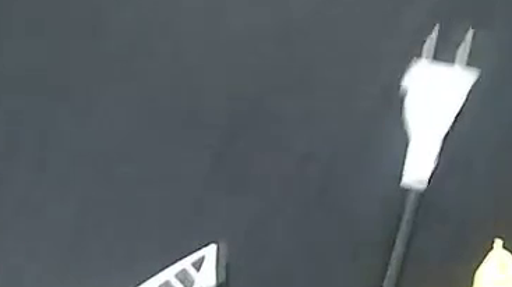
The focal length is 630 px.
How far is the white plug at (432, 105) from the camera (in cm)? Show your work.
True size ~ 2.1 cm
Edges: (402, 91), (455, 116)
Size in pixels = sqrt((455 - 402)**2 + (116 - 91)**2) = 59 px
Distance from the camera = focal length * true size / size in pixels = 630 * 2.1 / 59 = 22.4 cm
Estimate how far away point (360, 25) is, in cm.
24.1
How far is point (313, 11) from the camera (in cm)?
24.2
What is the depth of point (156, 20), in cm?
24.6
